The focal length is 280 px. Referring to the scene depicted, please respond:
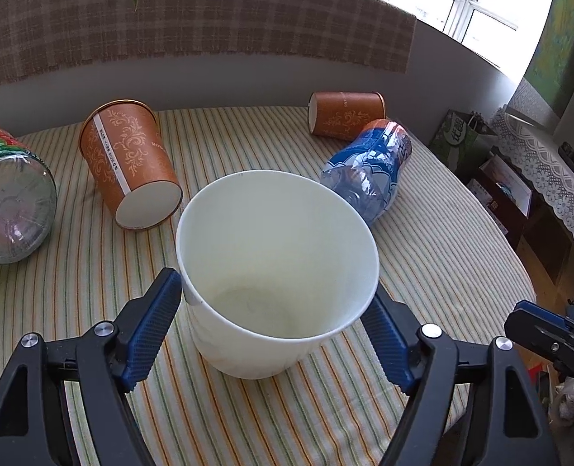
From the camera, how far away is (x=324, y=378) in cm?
15.7

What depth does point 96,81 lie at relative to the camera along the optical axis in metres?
0.244

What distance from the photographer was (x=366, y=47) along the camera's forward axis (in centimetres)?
37.3

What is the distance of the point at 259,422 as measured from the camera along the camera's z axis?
0.131 meters

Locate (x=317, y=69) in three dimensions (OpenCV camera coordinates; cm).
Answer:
(5.3, -25.3, 38.0)

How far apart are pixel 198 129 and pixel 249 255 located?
19.7cm

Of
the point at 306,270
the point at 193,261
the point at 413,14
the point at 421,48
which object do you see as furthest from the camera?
the point at 421,48

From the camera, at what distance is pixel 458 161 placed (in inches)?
25.34

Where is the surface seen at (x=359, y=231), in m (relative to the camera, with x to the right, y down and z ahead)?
(0.029, 0.000, 0.110)

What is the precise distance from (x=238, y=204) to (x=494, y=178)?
743 millimetres

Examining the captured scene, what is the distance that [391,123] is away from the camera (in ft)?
0.875

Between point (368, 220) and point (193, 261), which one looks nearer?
point (193, 261)

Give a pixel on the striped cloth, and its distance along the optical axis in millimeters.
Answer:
(264, 422), 131 millimeters

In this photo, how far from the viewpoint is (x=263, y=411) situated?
13.5cm

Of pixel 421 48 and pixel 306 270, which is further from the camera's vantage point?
pixel 421 48

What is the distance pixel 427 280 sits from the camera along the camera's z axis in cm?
22.6

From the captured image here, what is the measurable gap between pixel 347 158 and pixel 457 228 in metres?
0.182

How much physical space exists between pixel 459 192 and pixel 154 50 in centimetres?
44.2
